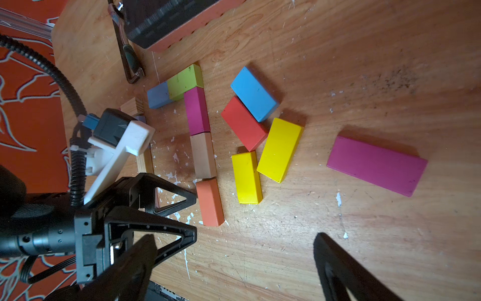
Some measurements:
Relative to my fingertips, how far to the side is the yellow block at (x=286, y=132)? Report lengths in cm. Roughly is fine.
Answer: right: 5 cm
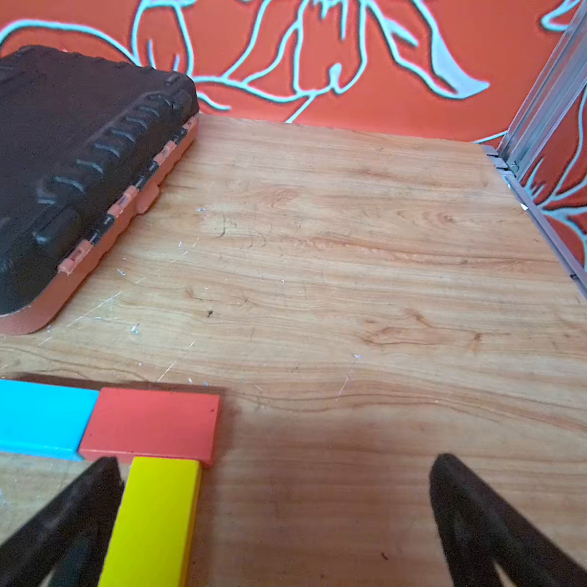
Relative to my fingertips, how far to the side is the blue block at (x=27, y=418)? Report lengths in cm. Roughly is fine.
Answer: left: 12 cm
